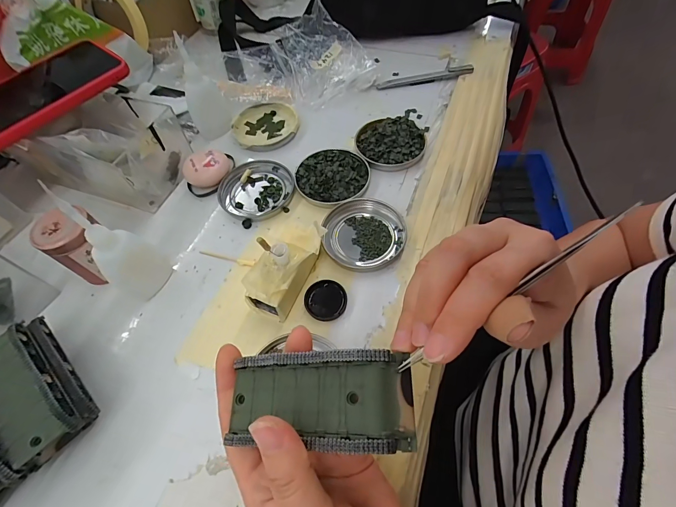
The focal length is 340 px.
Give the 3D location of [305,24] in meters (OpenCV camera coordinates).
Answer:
(-0.045, -0.317, 0.466)

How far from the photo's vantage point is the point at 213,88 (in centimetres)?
38.6

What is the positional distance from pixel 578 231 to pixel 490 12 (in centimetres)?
36.8

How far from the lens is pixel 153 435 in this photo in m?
0.25

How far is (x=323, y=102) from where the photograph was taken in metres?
0.43

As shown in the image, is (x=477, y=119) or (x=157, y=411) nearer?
(x=157, y=411)

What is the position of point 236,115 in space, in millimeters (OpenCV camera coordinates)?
(-126, -171, 419)

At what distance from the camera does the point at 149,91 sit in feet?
1.52

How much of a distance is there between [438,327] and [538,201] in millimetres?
1078

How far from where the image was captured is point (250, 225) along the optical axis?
1.119 ft

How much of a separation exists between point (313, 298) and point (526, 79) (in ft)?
3.63

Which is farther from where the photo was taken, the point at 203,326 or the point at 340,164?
the point at 340,164

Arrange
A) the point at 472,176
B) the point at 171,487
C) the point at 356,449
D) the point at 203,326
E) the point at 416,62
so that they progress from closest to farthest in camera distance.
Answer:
the point at 356,449 < the point at 171,487 < the point at 203,326 < the point at 472,176 < the point at 416,62

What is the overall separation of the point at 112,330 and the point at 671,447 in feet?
1.23

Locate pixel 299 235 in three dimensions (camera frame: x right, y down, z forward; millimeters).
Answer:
(-33, -16, 290)

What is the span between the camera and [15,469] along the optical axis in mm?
203

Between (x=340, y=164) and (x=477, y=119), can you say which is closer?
(x=340, y=164)

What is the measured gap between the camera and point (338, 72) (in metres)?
0.44

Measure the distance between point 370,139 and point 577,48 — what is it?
1894 millimetres

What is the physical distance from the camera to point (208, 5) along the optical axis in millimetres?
519

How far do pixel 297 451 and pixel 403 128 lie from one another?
1.118ft

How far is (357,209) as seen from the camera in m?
0.34

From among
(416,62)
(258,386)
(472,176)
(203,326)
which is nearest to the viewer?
(258,386)
